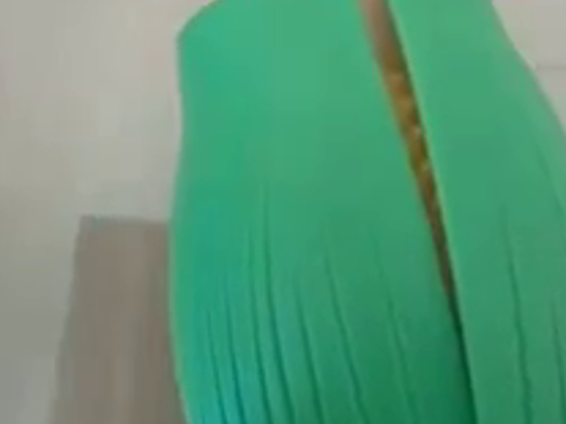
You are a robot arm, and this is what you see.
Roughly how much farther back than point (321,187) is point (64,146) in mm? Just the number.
58
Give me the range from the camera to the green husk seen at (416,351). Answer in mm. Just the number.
72
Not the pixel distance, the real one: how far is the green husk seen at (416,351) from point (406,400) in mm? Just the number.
4
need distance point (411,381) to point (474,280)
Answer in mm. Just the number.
10
